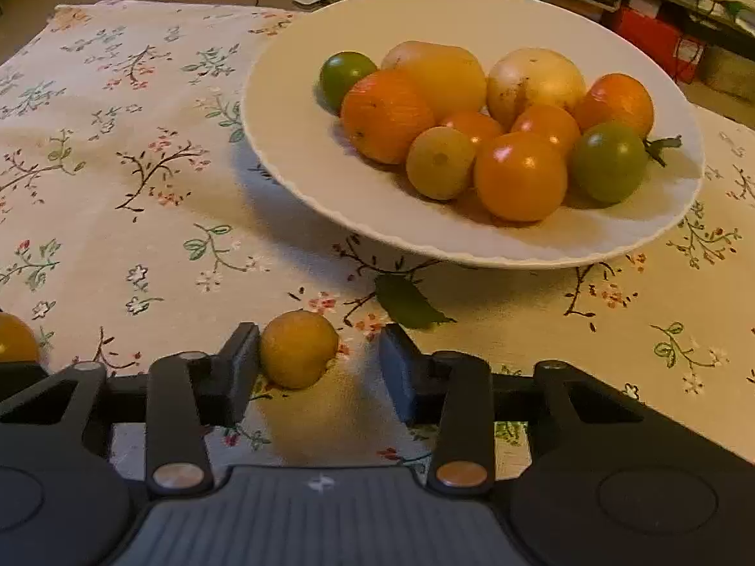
| required jaw opening for the small yellow-orange round fruit (inches) | 0.9 |
| camera depth of the white fruit-filled plate (inches) | 6.3 |
| point-to-point distance the small yellow-orange round fruit @ [299, 349]–the white fruit-filled plate @ [298, 180] (inches) | 2.2 |
